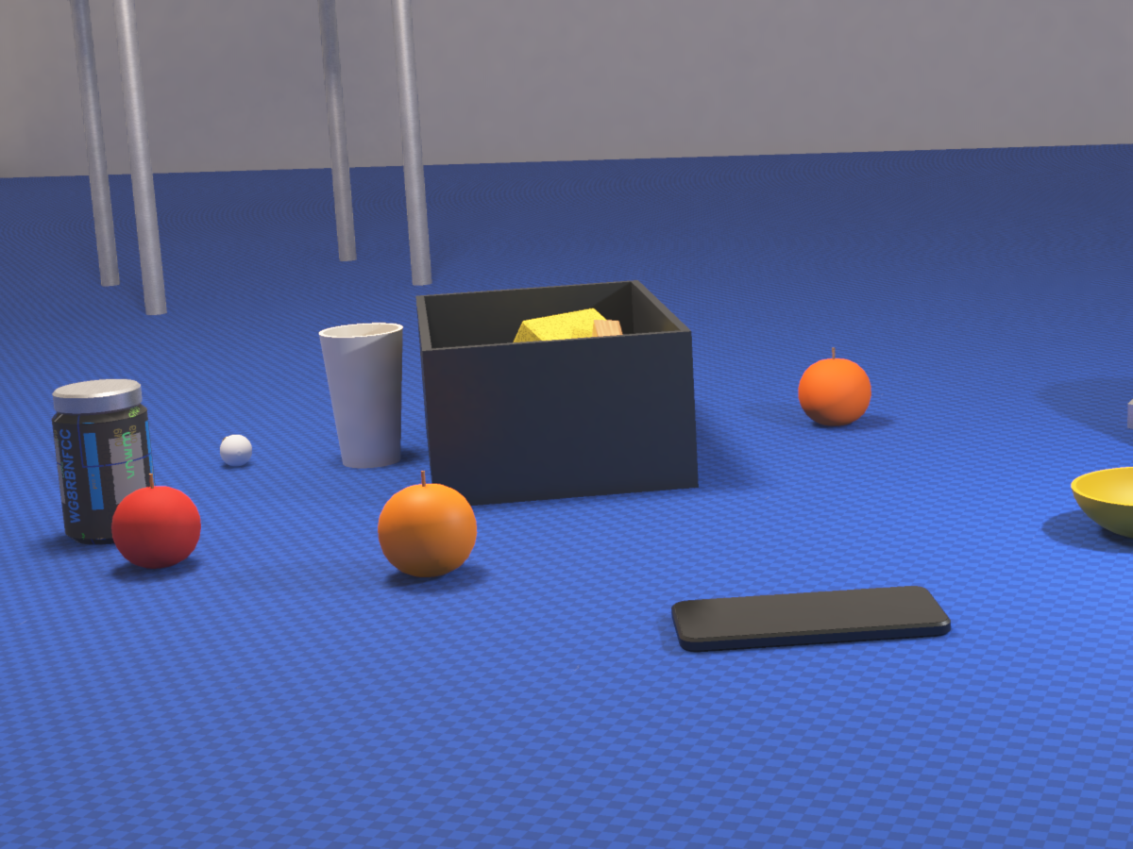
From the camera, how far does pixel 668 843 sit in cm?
79.5

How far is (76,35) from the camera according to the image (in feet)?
9.072

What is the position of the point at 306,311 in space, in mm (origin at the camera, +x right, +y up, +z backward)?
(-343, 149, -2443)

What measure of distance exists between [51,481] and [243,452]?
162mm

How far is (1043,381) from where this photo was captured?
5.621ft

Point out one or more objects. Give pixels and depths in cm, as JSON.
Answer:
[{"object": "cup", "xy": [365, 391], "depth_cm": 150.8}, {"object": "phone", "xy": [808, 619], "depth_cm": 105.4}]

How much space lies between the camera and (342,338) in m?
1.497

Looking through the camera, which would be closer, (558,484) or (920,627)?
(920,627)

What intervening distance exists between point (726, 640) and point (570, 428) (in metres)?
0.378

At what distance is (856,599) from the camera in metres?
1.084

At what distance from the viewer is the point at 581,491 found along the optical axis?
1391 millimetres

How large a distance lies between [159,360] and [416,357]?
312 millimetres

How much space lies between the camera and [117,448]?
132.1 cm

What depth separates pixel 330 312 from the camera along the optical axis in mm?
2421

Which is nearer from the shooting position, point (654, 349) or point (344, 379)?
point (654, 349)

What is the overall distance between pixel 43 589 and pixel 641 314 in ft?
1.940

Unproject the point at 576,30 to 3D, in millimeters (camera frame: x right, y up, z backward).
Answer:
(26, 1037, -4867)

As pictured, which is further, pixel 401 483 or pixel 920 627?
pixel 401 483
